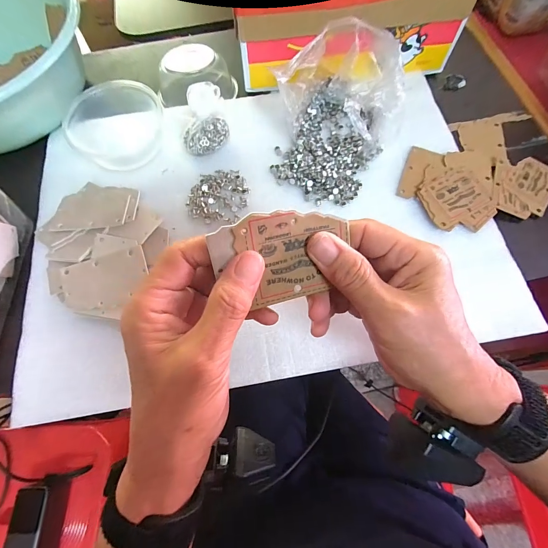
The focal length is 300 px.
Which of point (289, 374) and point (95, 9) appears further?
point (95, 9)

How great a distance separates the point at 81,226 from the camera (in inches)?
13.17

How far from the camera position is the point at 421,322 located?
16.0 centimetres

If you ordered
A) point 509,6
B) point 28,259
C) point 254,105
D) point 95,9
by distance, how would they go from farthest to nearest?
point 95,9 → point 509,6 → point 254,105 → point 28,259

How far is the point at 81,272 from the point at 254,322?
7.30 inches

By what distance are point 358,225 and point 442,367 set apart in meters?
0.091

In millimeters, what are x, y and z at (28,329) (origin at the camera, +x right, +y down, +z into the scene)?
(-251, 57, 310)

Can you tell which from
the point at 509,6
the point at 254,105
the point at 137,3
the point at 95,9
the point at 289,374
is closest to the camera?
the point at 289,374

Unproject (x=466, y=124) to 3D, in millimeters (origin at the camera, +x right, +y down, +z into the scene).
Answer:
(256, -199, 404)

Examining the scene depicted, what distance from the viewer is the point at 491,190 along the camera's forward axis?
0.354 meters

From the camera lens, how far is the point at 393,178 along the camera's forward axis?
0.367 metres

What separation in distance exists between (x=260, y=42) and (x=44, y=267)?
41.3 cm

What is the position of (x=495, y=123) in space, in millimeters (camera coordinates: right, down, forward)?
(296, -201, 406)

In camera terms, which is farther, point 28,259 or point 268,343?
point 28,259

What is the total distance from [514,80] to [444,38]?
0.538ft

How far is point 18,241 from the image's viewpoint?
0.352m

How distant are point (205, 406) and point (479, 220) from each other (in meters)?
0.345

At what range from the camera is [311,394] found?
43.9 cm

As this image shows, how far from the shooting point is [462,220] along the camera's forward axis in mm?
339

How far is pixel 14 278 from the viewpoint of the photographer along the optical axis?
335mm

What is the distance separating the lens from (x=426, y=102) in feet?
1.351

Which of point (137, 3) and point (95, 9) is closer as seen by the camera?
point (137, 3)

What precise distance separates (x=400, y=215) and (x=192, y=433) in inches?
12.08
